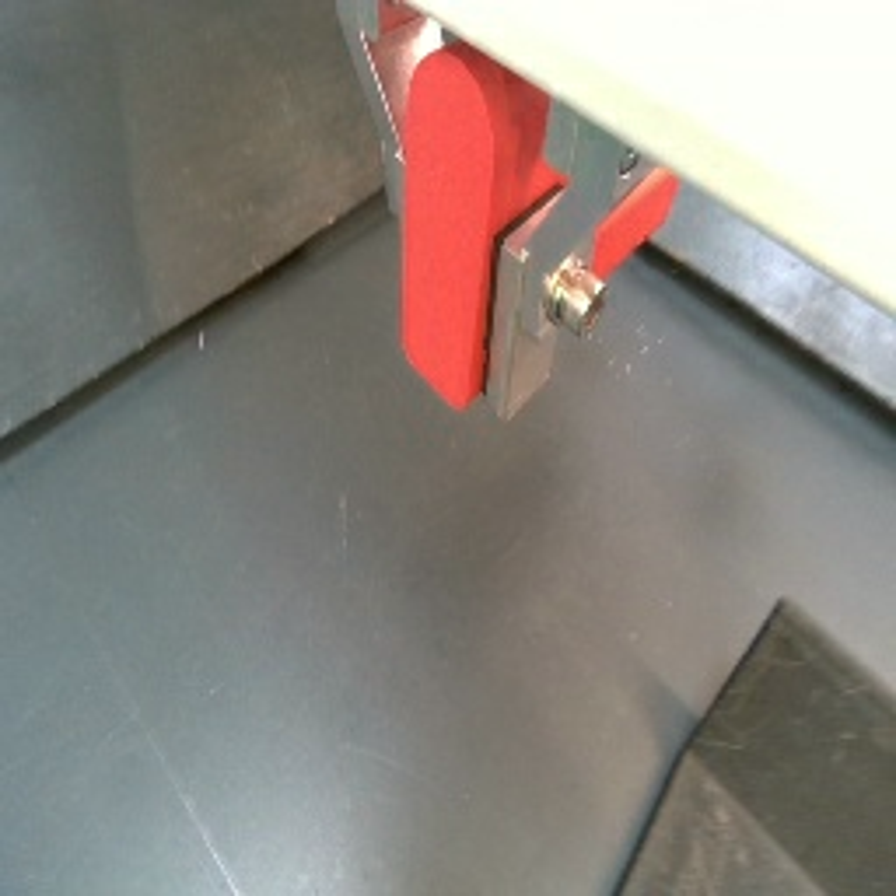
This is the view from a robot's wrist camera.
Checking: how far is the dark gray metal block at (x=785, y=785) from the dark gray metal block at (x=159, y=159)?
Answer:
About 25.5cm apart.
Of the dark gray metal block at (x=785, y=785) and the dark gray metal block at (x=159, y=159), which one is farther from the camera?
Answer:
I think the dark gray metal block at (x=159, y=159).
